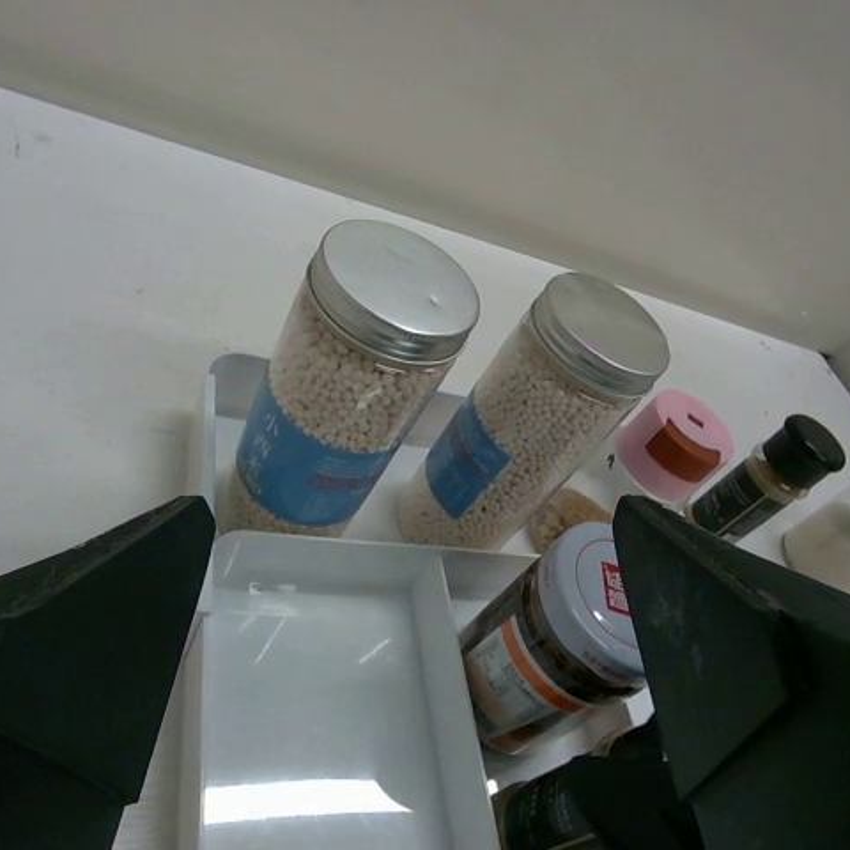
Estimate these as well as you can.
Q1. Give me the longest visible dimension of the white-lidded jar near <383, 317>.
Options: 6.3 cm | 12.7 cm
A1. 12.7 cm

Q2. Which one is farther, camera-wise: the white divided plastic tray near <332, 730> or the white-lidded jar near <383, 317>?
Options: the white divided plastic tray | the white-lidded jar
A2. the white divided plastic tray

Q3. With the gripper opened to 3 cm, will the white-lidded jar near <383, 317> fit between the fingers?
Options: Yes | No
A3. No

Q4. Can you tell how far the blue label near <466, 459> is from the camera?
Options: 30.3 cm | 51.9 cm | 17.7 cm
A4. 30.3 cm

